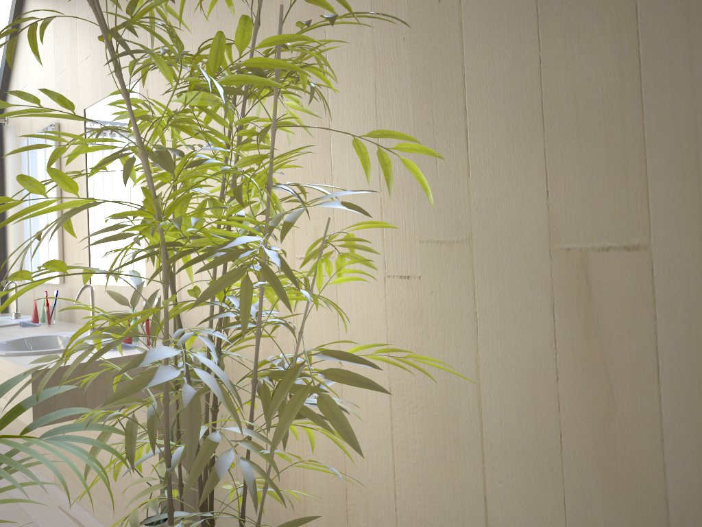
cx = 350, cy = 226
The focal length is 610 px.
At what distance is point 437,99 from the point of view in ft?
4.43

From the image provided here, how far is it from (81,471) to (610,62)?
2717 mm

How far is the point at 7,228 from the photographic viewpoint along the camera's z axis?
4.11 m

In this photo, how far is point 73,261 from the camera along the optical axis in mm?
3145

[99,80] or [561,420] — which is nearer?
[561,420]

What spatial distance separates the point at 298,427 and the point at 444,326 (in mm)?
644

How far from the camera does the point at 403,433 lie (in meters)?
1.44

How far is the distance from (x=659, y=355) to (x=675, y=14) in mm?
557

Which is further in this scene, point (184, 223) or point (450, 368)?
point (450, 368)

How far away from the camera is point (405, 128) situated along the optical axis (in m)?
1.42

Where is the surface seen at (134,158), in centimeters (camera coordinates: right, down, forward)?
(-39, -12, 109)

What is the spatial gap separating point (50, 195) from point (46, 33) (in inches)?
36.3

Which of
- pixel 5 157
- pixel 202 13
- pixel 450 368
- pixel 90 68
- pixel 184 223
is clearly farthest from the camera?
pixel 5 157

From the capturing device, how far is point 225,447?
2049 millimetres

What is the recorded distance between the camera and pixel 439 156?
92 centimetres

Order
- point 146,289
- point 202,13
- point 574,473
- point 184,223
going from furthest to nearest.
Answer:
point 146,289, point 202,13, point 574,473, point 184,223

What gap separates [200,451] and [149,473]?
1.54 m

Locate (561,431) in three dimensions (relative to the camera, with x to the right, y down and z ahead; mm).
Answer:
(396, 384, 1143)

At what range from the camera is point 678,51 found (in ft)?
3.22

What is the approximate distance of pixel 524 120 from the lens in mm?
1190

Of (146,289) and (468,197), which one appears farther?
(146,289)

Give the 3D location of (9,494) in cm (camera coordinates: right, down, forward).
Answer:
(-163, 128, 290)

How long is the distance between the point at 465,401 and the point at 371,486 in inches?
15.9
